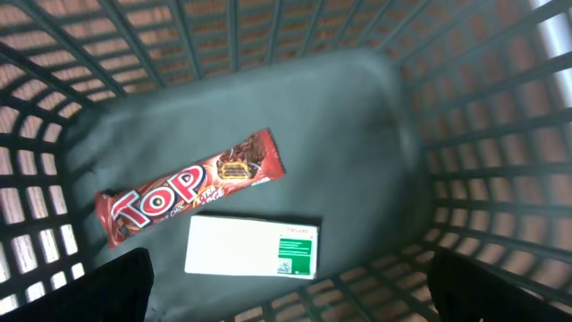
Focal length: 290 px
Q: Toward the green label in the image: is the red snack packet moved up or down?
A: down
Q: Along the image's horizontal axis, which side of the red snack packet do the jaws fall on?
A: right
